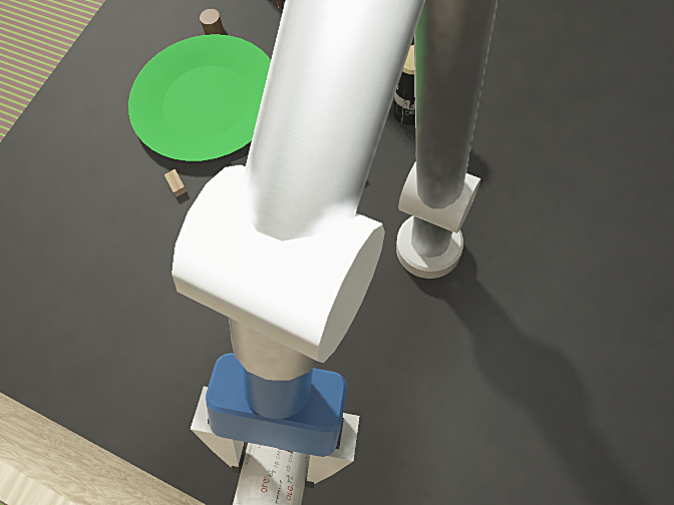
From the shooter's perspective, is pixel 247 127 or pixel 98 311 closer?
pixel 98 311

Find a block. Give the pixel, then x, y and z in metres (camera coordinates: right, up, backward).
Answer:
(175, 182), at (-0.259, 0.111, -0.997)

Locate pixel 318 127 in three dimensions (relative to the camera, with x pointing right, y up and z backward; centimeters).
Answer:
(-0.8, 5.0, -25.2)

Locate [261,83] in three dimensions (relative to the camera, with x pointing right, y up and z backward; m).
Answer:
(-0.129, 0.287, -1.070)

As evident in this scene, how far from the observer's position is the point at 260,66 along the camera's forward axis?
1.080m

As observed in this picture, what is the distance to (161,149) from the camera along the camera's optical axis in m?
1.019

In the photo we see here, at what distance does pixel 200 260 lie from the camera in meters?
0.280

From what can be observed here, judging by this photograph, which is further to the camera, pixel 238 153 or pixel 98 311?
pixel 238 153

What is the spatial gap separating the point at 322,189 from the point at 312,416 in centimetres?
18.9

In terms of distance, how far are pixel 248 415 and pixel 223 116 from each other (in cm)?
75.0

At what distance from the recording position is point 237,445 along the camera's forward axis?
18.62 inches

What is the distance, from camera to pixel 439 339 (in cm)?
89.0

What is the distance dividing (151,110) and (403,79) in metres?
0.434

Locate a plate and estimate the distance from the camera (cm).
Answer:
[200,97], 107.5 cm

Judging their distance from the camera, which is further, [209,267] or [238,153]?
[238,153]

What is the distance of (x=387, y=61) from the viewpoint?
0.248 m

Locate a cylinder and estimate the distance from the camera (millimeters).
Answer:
[211, 22], 1100 millimeters

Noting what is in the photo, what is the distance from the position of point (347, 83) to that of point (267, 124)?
0.039m

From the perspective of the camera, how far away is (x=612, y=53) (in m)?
1.066

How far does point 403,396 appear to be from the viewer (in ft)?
2.826
